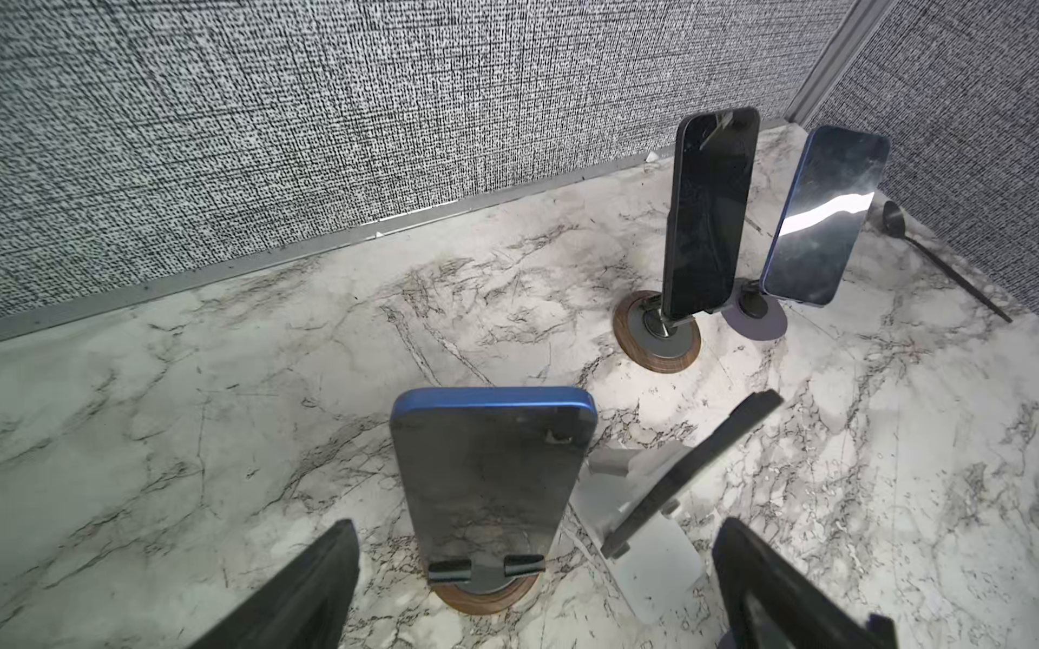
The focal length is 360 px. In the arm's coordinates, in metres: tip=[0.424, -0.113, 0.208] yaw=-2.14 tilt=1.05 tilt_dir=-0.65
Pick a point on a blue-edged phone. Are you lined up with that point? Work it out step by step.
Blue-edged phone: pixel (486, 477)
Where the gripper would land, going straight down: (499, 567)
Error right in the image ≈ -0.012 m
Error up in the image ≈ 0.026 m
Image right, in the arm's axes = (cos(yaw), sin(yaw)) = (cos(-2.14), sin(-2.14)) = (-0.539, -0.842)
Image up, in the arm's axes = (-sin(yaw), cos(yaw)) = (0.842, -0.539)
Move = error right · image right + error up · image up = -0.012 · (-0.539, -0.842) + 0.026 · (0.842, -0.539) = (0.028, -0.004) m
Target = tip + move = (0.424, -0.113) + (0.028, -0.004) = (0.452, -0.117) m
Length of the move = √(0.028² + (-0.004)²) = 0.028 m
Lined up (within 0.02 m)? 0.028 ≥ 0.02, so no
